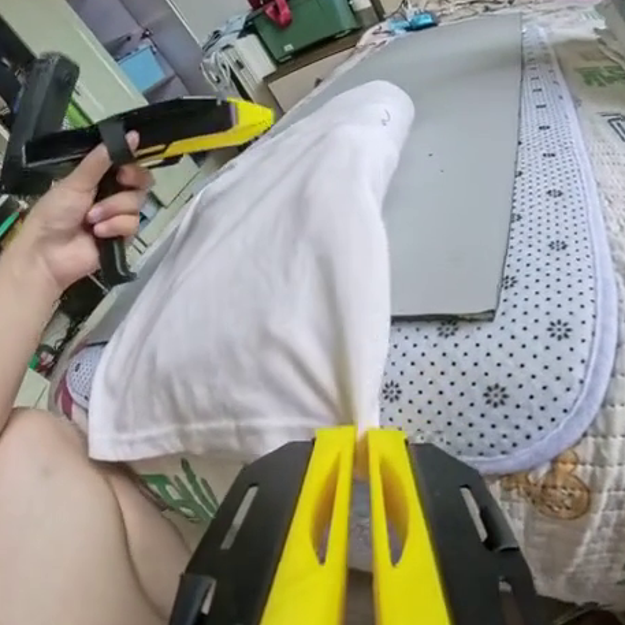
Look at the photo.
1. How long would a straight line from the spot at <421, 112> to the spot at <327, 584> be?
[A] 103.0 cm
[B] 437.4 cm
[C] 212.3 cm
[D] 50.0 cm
D
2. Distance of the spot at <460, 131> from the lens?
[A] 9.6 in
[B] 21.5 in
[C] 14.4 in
C
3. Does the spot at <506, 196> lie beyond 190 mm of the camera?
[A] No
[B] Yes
B
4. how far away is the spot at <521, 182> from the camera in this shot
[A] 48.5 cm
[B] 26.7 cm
B
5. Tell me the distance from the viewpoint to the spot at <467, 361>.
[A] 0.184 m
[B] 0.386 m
A
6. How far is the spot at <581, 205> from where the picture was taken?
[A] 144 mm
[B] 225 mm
B
